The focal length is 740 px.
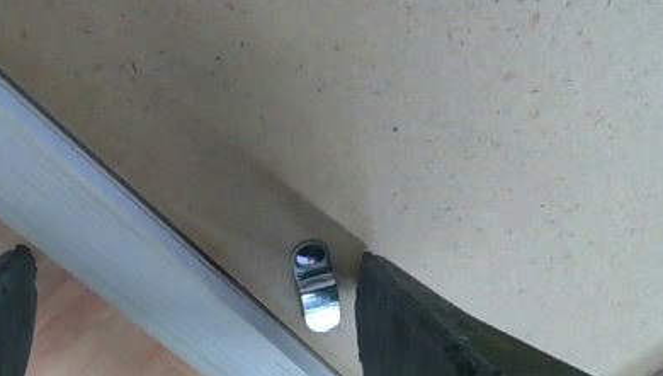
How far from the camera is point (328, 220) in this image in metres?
0.15

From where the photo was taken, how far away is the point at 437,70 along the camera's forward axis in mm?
140

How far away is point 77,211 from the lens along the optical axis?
12.9 centimetres

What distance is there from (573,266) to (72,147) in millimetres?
114

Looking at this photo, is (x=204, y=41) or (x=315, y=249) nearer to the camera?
(x=204, y=41)

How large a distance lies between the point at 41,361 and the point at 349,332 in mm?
70

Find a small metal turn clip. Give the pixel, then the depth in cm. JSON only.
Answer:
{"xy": [315, 284], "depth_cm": 15.9}

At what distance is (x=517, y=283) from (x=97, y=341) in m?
0.10

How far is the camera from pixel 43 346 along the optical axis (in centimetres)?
15.5

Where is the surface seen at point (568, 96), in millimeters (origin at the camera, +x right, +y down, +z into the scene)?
(44, -18, 151)

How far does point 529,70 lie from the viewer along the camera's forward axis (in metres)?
0.15

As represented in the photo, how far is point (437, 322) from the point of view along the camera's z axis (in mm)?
109

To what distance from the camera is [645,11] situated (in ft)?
0.48

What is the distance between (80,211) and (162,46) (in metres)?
0.03

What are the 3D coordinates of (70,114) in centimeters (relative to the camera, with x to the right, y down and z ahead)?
(-4.7, -1.3, 12.6)

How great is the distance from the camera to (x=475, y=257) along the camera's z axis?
0.551 feet

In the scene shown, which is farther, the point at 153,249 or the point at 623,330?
the point at 623,330
